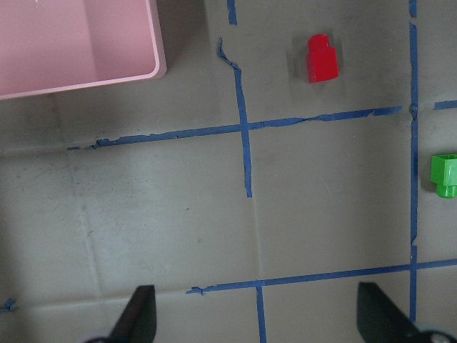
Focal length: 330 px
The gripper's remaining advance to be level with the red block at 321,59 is 0.279 m.
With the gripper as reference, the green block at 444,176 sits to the right.
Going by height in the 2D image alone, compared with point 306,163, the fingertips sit lower.
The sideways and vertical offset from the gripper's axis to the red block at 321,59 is 0.103 m right and 0.169 m up.
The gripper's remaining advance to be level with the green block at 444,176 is 0.294 m.
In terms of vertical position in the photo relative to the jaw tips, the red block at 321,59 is further up.
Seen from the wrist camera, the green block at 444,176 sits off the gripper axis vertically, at 0.019 m up.
